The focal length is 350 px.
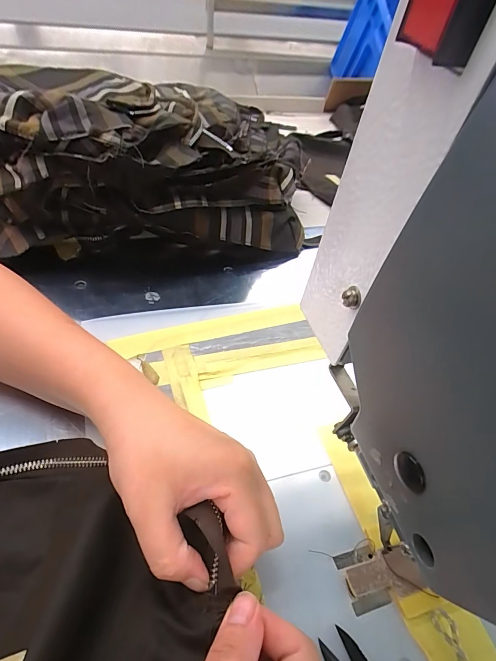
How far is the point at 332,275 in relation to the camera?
0.515 ft

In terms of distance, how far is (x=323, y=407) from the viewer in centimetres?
28.6

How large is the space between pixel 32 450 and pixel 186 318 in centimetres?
17.2

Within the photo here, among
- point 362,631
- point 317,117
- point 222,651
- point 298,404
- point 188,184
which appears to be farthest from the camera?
point 317,117

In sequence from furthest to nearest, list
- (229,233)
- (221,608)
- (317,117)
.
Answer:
(317,117) > (229,233) > (221,608)

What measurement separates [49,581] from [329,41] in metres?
1.322

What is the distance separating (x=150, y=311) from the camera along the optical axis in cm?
33.2

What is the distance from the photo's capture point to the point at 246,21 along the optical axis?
1.024 meters

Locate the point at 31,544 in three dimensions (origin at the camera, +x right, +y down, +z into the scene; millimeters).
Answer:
(-130, 129, 188)

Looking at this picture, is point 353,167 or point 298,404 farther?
point 298,404

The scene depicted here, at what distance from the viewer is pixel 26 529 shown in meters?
0.192

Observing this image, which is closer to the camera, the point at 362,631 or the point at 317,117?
the point at 362,631

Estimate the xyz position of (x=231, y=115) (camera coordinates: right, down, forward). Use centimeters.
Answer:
(-1.7, -20.3, 39.5)

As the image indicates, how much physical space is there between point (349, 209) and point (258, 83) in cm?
105.6

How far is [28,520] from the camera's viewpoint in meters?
0.196

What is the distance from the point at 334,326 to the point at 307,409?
0.145 m

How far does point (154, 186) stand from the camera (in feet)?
1.144

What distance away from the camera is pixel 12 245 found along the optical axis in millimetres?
358

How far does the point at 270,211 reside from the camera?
41.2 cm

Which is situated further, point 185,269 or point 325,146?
point 325,146

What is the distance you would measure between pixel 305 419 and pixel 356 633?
14.4cm

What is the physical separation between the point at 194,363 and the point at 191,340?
2.8 cm

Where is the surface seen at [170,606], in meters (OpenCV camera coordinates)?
(-0.039, 0.139, 0.152)
